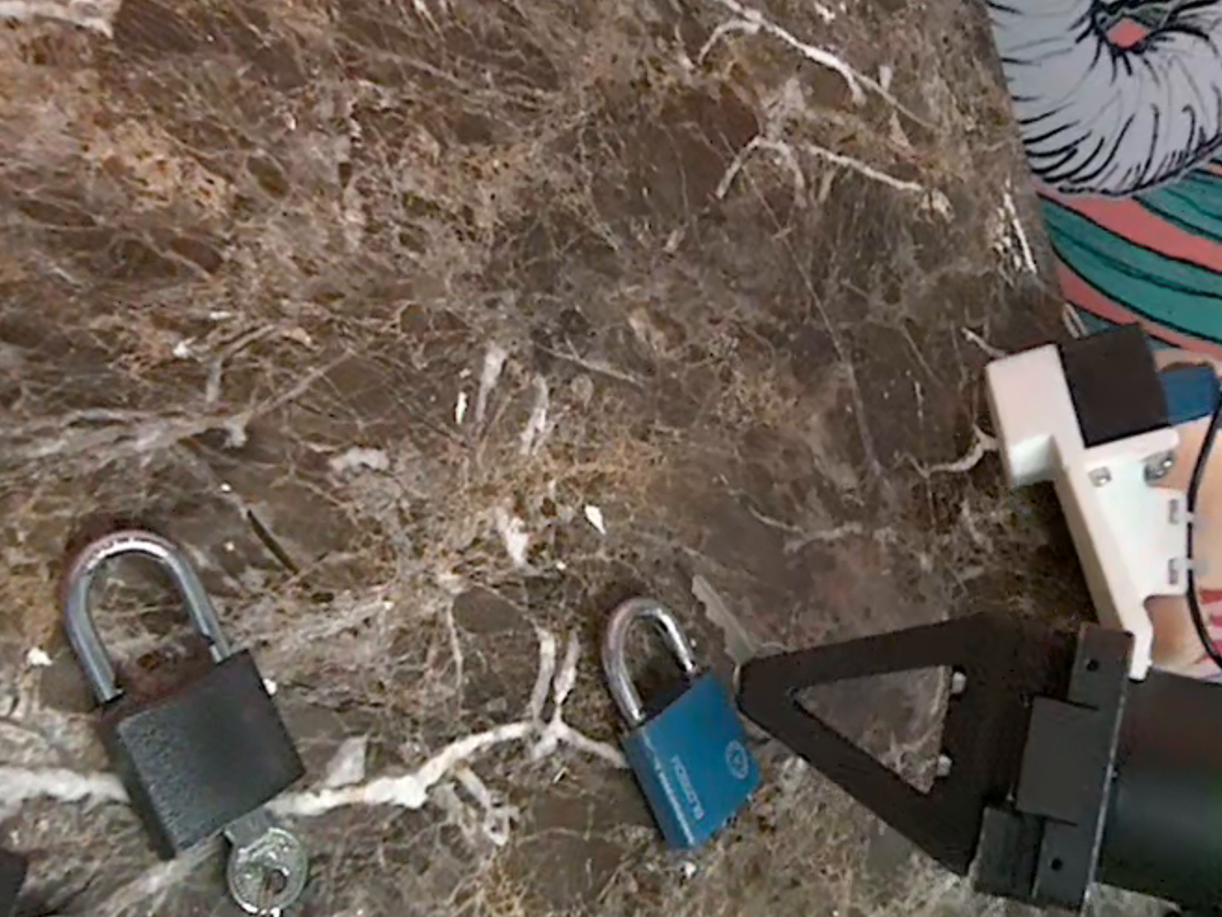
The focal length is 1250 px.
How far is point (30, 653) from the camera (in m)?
0.239
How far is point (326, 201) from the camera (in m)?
0.312
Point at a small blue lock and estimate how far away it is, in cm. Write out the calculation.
Pixel: (689, 748)
Opposite edges: (626, 602), (719, 826)
Apparent size = sqrt((719 - 626)^2 + (826 - 602)^2) = 243 px
Physical size ≈ 6.5 cm
Depth = focal length * physical size / apparent size = 1250 * 6.5 / 243 = 33.4 cm
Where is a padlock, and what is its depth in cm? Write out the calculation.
Pixel: (192, 733)
Opposite edges: (96, 538), (235, 817)
Apparent size = sqrt((235 - 96)^2 + (817 - 538)^2) = 312 px
Physical size ≈ 5.9 cm
Depth = focal length * physical size / apparent size = 1250 * 5.9 / 312 = 23.6 cm
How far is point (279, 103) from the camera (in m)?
0.309
